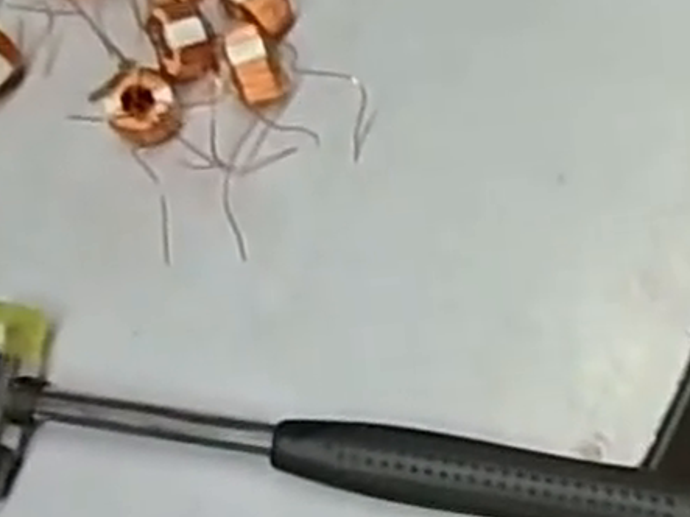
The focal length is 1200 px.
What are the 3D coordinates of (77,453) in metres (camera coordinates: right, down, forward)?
(-0.083, 0.062, 0.396)

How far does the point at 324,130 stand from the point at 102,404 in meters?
0.115

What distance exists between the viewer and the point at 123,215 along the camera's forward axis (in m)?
0.416

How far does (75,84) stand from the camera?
1.449ft

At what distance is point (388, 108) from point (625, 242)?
0.094 meters

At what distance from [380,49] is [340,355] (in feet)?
0.359

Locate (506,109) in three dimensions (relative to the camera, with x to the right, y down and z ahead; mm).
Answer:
(56, -51, 408)

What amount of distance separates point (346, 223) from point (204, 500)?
0.329ft

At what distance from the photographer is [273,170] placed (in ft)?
1.355

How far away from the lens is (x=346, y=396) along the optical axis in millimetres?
387

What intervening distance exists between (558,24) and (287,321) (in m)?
0.139

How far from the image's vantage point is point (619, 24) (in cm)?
40.8

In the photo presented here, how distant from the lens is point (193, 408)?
39.2cm

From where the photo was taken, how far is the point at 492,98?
0.410m

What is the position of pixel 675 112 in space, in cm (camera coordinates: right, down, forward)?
(11.1, -4.9, 39.1)

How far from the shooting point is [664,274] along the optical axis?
0.379 meters

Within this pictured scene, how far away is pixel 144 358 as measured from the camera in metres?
0.399

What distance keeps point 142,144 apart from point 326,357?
0.097 metres
